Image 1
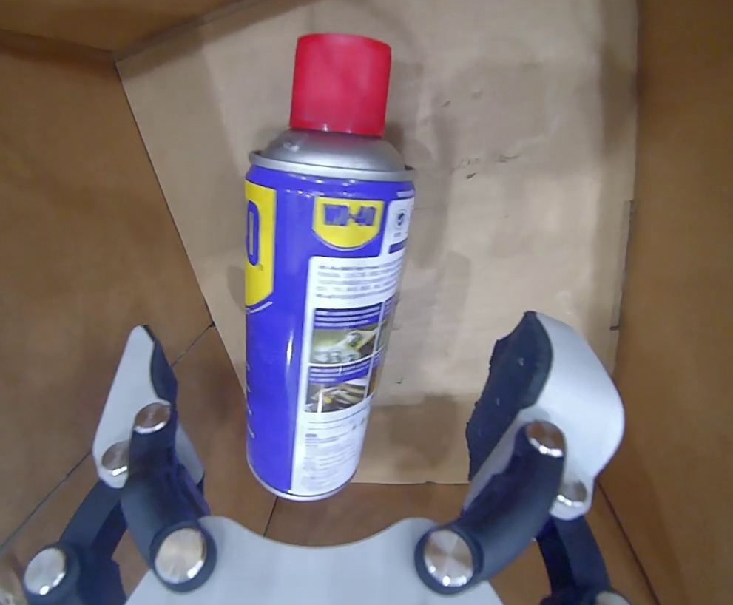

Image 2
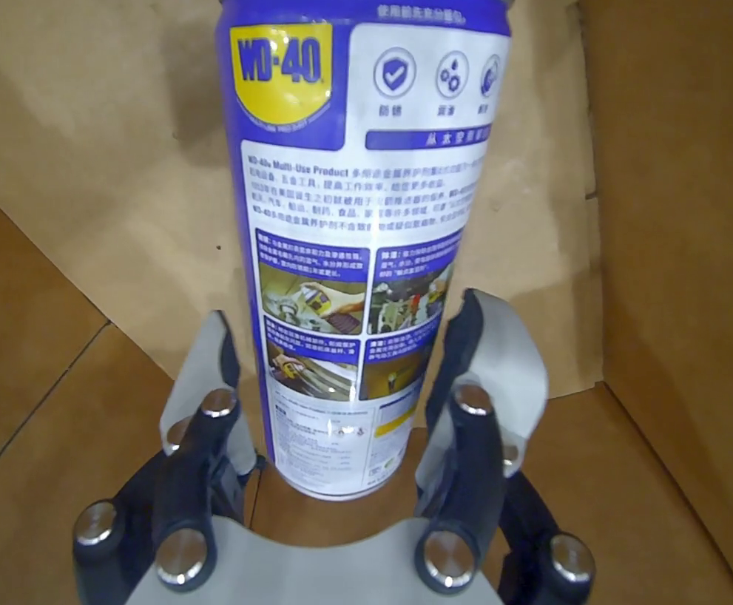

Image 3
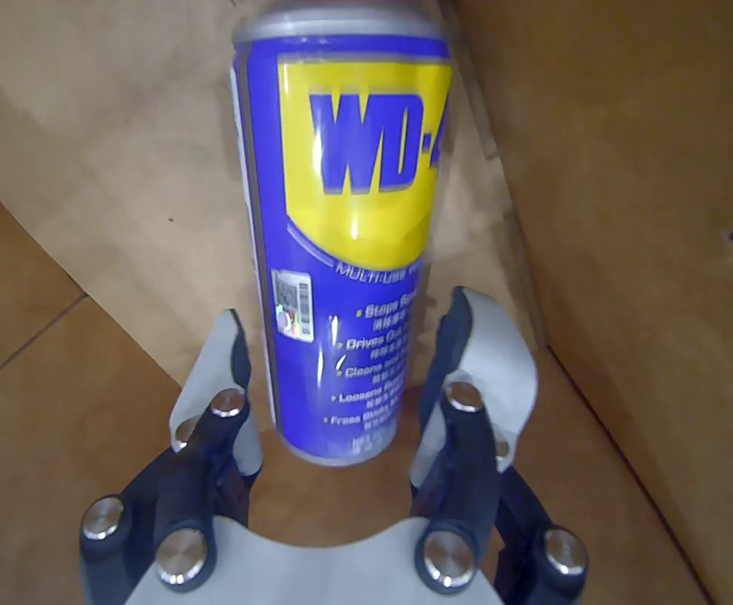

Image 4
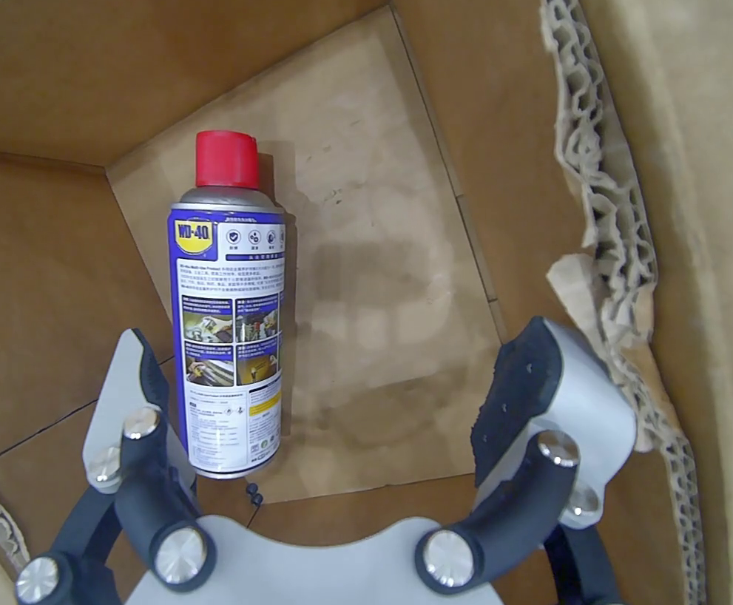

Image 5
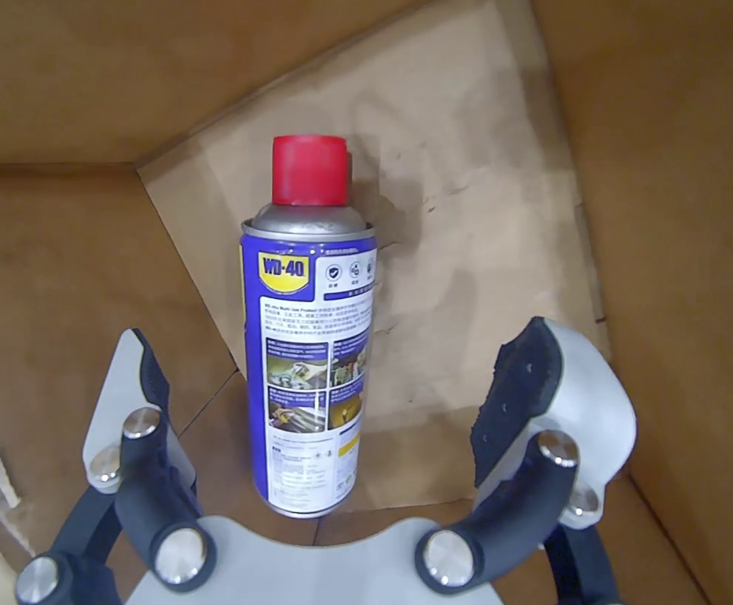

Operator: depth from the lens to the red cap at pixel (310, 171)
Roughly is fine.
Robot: It's about 14 cm away.
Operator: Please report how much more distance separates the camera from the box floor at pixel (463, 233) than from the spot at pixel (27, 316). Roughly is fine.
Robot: 7 cm, approximately.
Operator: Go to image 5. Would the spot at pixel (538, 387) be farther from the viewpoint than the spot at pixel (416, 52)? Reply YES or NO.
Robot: NO
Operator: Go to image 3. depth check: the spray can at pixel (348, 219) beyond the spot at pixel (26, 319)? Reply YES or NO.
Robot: NO
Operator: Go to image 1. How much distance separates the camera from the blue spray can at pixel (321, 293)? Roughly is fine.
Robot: About 13 cm.
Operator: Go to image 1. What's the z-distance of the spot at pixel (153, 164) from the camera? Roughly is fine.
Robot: Depth: 17 cm.
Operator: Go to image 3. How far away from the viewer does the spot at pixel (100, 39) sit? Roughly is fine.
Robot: About 12 cm.
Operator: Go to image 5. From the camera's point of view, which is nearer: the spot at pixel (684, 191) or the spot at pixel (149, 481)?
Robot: It looks like the spot at pixel (149, 481) is nearer.
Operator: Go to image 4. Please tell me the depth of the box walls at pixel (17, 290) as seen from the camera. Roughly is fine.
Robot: Close to 15 cm.
